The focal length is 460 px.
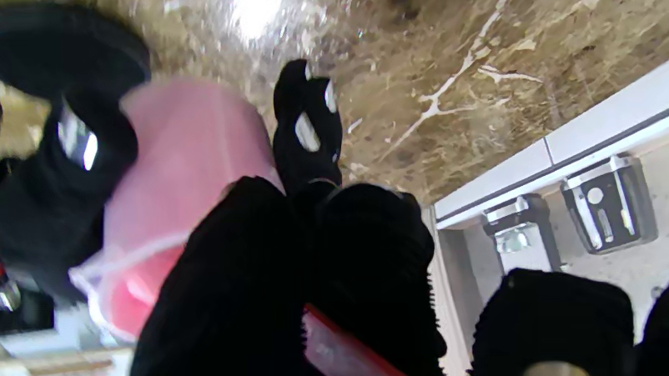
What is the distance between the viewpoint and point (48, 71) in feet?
1.037

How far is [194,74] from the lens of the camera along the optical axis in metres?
0.346

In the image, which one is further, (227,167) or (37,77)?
(37,77)

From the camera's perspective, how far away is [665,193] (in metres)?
0.482

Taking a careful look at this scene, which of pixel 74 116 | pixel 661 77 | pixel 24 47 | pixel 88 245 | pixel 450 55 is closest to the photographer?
pixel 74 116

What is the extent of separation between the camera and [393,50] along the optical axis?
0.349 meters

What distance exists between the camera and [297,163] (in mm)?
184

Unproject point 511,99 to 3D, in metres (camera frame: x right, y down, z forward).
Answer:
(0.176, -0.087, 0.443)

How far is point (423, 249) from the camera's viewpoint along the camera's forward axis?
0.304ft

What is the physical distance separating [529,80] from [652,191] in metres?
0.229

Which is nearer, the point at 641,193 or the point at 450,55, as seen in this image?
the point at 450,55

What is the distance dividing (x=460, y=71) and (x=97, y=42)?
26.2 centimetres

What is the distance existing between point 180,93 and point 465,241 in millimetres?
647

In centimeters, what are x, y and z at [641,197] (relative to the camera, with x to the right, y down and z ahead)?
(36.6, 1.0, 50.5)

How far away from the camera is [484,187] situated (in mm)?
667

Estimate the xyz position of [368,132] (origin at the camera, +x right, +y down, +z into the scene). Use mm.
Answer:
(35, -54, 458)

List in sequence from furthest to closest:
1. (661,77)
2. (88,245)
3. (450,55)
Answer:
(661,77) > (450,55) > (88,245)

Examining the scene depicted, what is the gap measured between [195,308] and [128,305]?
0.277 ft

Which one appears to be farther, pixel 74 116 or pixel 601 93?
pixel 601 93

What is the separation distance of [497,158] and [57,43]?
472 mm

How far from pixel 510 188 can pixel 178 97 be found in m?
0.593

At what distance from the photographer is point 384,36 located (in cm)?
33.2

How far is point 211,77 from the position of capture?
1.149 feet
